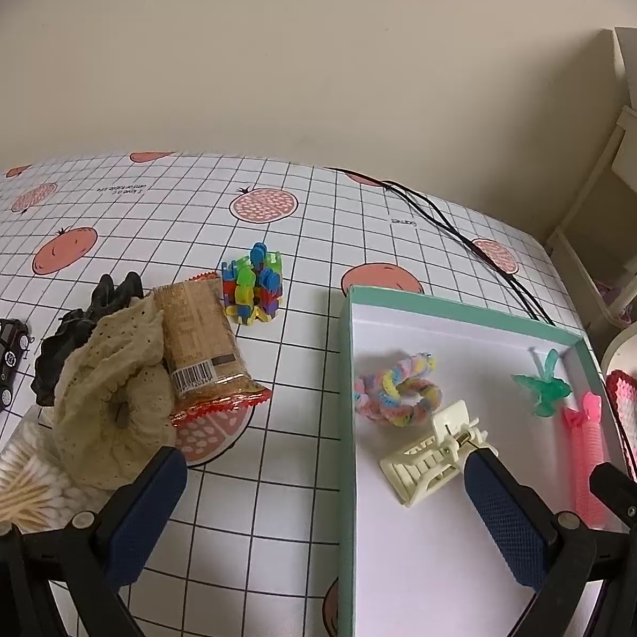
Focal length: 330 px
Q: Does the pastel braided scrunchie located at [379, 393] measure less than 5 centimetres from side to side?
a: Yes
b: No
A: a
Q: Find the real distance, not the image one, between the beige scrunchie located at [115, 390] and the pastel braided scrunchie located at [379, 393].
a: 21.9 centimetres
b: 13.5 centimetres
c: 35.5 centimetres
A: b
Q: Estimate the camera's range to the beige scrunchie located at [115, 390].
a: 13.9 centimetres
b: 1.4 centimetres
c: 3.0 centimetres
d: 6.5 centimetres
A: a
